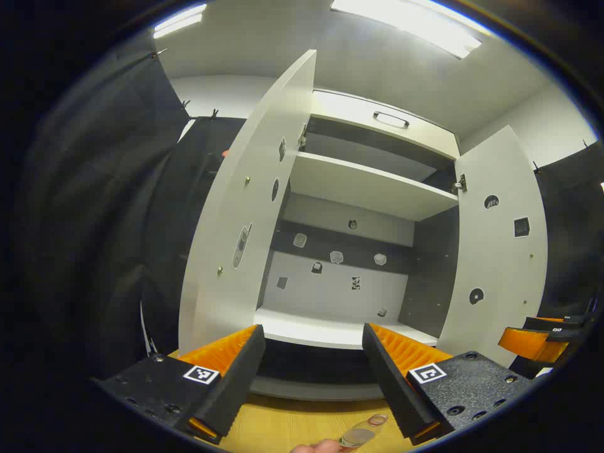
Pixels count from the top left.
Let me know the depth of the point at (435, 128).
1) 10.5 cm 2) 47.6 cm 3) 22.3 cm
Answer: 2) 47.6 cm
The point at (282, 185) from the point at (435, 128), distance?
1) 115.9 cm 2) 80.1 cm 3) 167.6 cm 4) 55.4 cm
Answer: 4) 55.4 cm
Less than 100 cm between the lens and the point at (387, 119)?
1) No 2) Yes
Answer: 2) Yes
